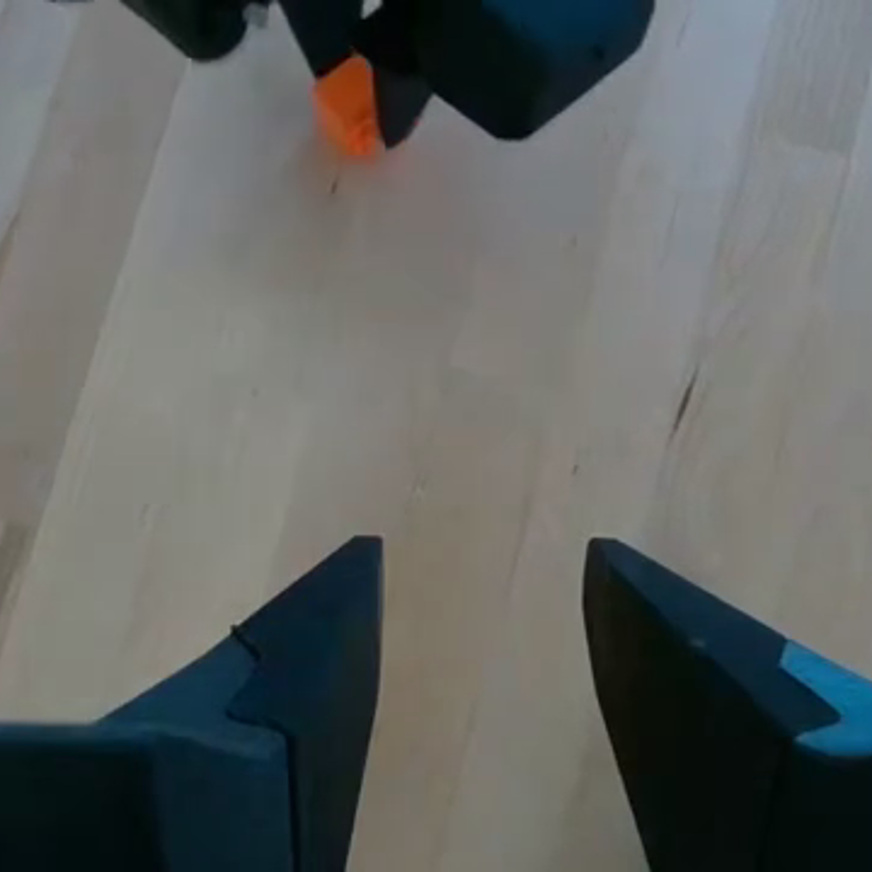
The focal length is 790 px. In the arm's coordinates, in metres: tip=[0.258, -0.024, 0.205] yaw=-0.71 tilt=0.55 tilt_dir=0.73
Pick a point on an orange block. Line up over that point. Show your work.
Orange block: at (347, 110)
Where the gripper would land: (398, 591)
Error right in the image ≈ -0.022 m
Error up in the image ≈ 0.187 m
Image right, in the arm's axes = (cos(yaw), sin(yaw)) = (cos(-0.71), sin(-0.71)) = (0.758, -0.652)
Image up, in the arm's axes = (-sin(yaw), cos(yaw)) = (0.652, 0.758)
Move = error right × image right + error up × image up = -0.022 × (0.758, -0.652) + 0.187 × (0.652, 0.758) = (0.105, 0.156) m
Goal = tip + move = (0.258, -0.024) + (0.105, 0.156) = (0.363, 0.132) m
Length of the move = √(0.105² + 0.156²) = 0.188 m
Lined up to begin with (within 0.02 m)? 0.188 ≥ 0.02, so no
